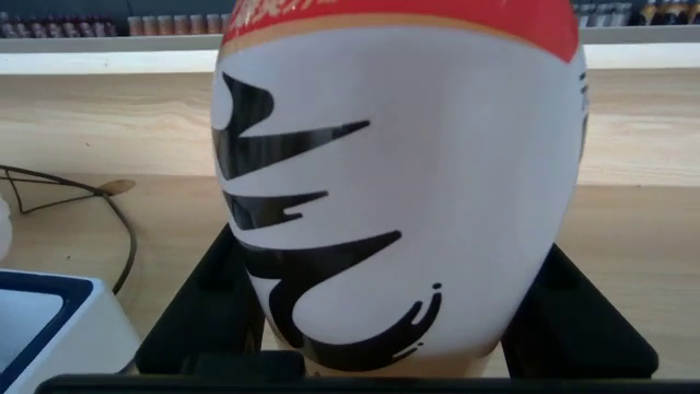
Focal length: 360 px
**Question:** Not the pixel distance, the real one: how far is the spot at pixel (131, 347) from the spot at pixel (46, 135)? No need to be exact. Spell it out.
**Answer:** forty centimetres

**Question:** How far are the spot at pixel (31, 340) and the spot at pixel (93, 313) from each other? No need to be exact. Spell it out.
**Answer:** three centimetres

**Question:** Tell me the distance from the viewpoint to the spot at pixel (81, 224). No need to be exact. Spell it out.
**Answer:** forty centimetres

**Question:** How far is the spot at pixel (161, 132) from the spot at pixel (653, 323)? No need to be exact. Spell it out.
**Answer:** fifty-three centimetres

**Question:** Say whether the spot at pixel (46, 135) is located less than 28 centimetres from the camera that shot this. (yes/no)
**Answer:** no

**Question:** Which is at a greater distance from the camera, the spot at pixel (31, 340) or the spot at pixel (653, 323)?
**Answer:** the spot at pixel (653, 323)

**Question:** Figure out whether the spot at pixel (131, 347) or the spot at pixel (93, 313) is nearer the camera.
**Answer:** the spot at pixel (93, 313)

